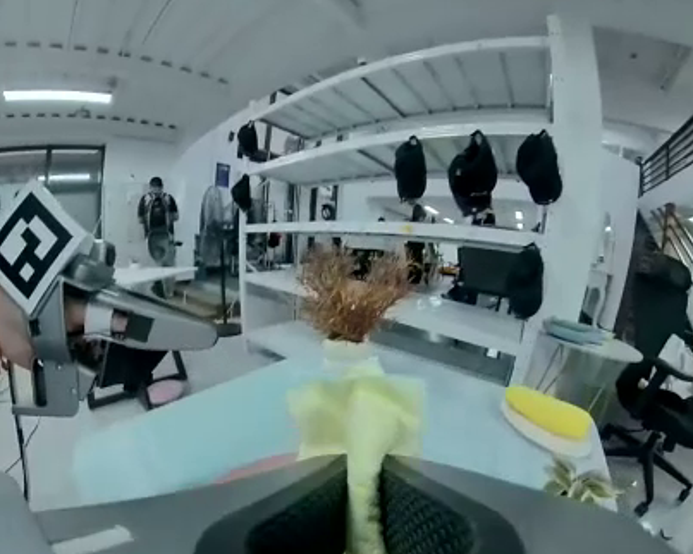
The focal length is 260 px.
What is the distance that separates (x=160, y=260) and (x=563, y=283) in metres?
4.251

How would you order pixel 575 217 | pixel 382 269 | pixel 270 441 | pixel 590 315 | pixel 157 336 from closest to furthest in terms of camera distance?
pixel 157 336, pixel 270 441, pixel 382 269, pixel 575 217, pixel 590 315

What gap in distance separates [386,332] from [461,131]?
1.549 m

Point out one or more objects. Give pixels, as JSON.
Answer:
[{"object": "cloth", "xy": [355, 412]}]

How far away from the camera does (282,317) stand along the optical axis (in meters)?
2.620

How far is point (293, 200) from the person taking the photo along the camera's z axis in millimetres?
6101

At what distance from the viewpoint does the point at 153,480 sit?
0.679ft

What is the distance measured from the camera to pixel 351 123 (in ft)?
6.200

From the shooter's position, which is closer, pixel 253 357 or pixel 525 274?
pixel 525 274

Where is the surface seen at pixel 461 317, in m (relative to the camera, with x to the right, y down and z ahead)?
(0.555, 0.185, 1.167)

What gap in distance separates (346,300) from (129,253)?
4.284m

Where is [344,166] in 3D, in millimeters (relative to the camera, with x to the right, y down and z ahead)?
(-17, -717, 1654)

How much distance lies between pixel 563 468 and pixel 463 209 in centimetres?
94.5

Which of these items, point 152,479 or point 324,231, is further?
point 324,231

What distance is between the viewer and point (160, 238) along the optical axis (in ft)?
10.687

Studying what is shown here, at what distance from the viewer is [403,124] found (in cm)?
174.1

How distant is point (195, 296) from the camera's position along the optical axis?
128.62 inches

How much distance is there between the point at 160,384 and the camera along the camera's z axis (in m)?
1.372
